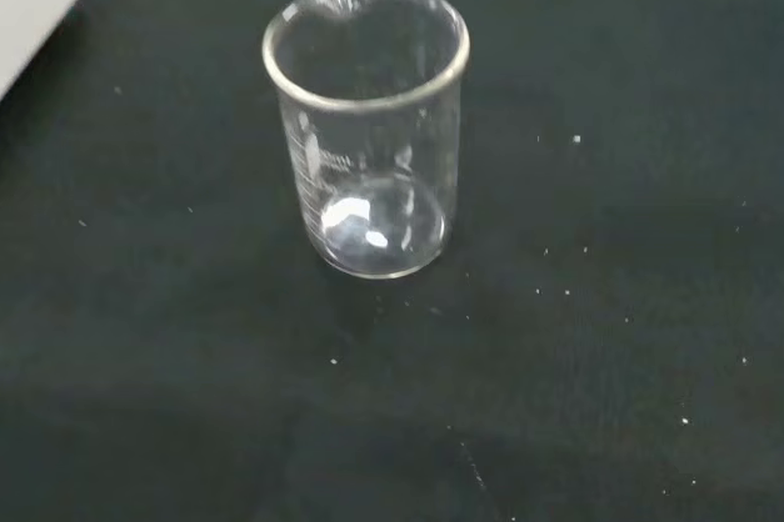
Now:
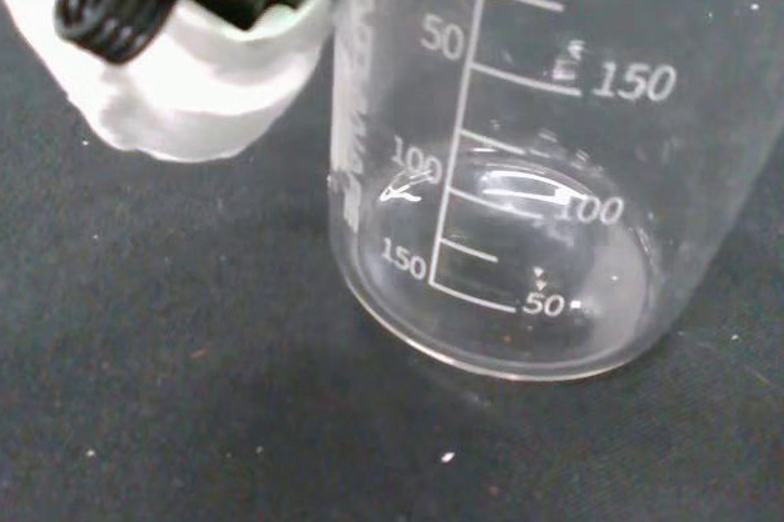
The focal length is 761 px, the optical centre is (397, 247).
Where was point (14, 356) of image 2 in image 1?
[160, 313]
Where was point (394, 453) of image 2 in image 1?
[312, 360]
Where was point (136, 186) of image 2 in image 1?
[211, 232]
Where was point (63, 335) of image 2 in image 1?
[180, 305]
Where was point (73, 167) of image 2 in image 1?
[181, 221]
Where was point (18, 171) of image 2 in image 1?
[156, 222]
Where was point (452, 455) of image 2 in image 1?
[335, 362]
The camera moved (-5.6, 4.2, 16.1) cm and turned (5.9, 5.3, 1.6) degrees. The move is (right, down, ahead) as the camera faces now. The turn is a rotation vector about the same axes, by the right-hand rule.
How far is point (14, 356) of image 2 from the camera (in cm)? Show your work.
In image 1: (160, 313)
Lens distortion: small
Without the rotation = (160, 313) rotated by (-5.9, -5.3, -1.6) degrees = (79, 405)
Parallax in x = 79 - 14 = 65 px
Pixels from centre = 79 - 397 = -318 px
Depth = (focal length * move right - pixels from centre * move ahead) / parallax = (761 * (-5.6) - (-318) * 16.1) / 65 = (-4261.6 - (-5119.8)) / 65 = 858.2 / 65 = 13.2 cm
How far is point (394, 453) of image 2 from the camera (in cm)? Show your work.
In image 1: (312, 360)
Lens distortion: small
Without the rotation = (312, 360) rotated by (-5.9, -5.3, -1.6) degrees = (242, 447)
Parallax in x = 242 - 394 = -152 px
Pixels from centre = 242 - 397 = -155 px
Depth = (focal length * move right - pixels from centre * move ahead) / parallax = (761 * (-5.6) - (-155) * 16.1) / (-152) = (-4261.6 - (-2495.5)) / (-152) = -1766.1 / (-152) = 11.6 cm
